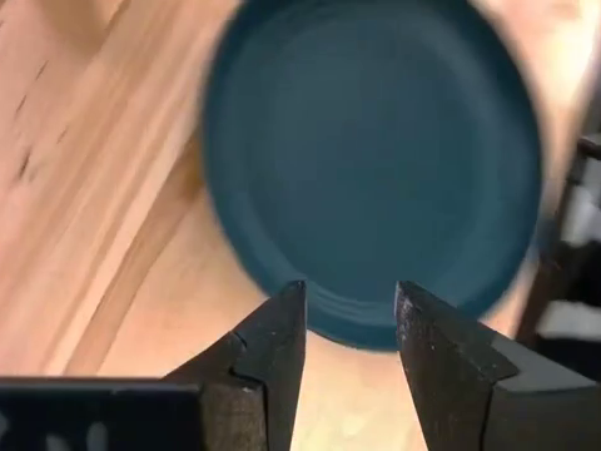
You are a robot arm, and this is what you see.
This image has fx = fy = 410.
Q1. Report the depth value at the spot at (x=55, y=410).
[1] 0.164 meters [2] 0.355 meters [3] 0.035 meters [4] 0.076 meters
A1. 3

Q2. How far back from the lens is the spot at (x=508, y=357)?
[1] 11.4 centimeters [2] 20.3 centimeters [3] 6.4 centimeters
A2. 3

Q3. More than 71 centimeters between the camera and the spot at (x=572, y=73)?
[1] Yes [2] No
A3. 2

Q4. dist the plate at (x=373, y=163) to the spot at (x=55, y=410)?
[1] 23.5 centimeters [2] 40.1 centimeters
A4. 1

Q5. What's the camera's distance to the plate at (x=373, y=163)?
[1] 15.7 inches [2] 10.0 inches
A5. 2

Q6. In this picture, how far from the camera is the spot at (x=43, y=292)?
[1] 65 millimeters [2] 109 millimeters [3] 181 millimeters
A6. 3

